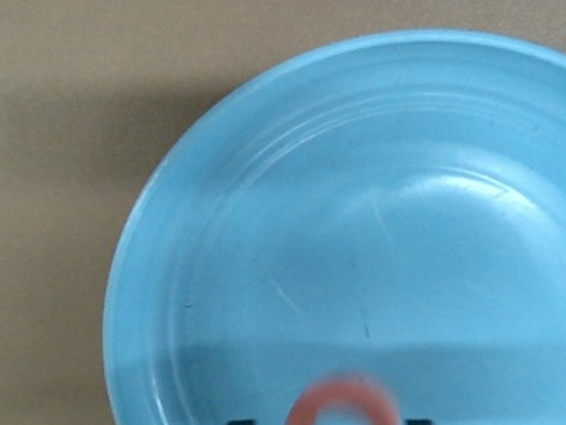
What distance is there between the surface at (554, 182) and the surface at (230, 180)?
0.099 m.
Locate the blue plate and estimate the distance from the camera (metres).
(489, 171), 0.179 m
